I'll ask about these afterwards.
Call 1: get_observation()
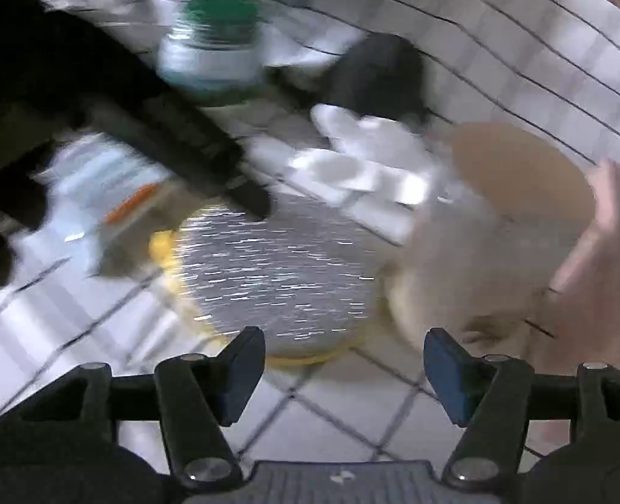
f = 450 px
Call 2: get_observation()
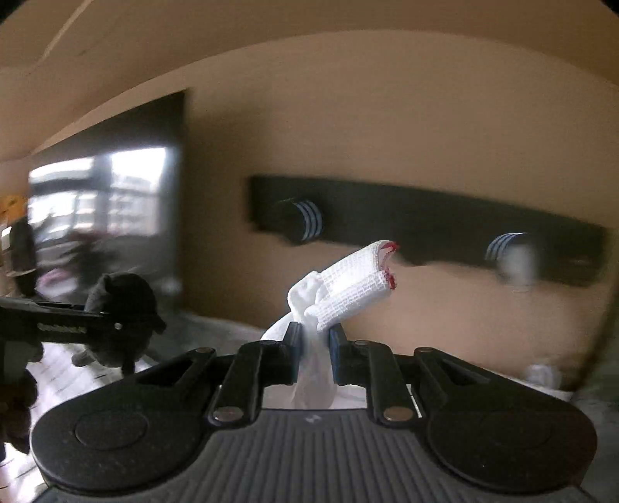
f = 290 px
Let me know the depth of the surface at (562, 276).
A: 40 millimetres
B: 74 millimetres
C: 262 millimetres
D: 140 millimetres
C
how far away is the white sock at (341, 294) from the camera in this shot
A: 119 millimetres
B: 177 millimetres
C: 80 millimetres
A
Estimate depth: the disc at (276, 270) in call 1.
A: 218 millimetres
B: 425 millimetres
A
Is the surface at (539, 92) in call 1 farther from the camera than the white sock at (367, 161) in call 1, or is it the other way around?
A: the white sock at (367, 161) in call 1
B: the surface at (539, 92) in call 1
B
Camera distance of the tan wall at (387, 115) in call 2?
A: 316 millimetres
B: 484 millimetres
A
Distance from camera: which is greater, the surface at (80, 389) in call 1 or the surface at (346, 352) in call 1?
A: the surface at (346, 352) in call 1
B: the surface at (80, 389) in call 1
A
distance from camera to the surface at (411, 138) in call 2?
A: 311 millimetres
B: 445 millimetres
A
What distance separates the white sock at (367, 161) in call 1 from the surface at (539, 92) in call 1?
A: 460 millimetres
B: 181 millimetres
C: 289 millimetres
B
